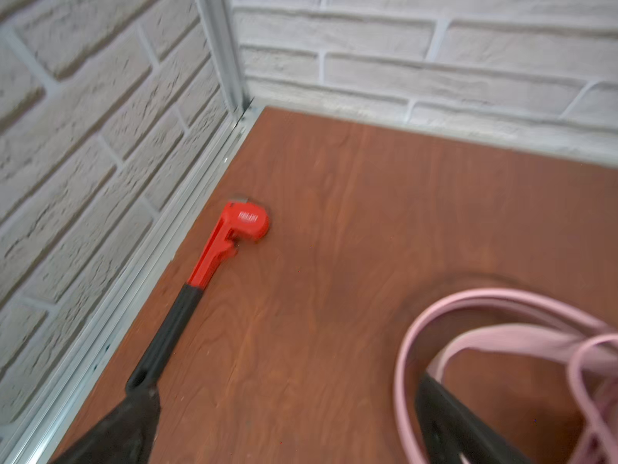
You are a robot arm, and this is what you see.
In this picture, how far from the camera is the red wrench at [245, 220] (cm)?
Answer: 30.6 centimeters or so.
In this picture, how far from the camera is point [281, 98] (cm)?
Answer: 47.3 centimeters or so.
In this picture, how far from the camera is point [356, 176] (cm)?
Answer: 36.4 centimeters or so.
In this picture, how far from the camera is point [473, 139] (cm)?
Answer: 42.4 centimeters or so.
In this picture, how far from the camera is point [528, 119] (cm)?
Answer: 38.4 centimeters or so.
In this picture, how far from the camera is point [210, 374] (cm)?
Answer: 24.1 centimeters or so.
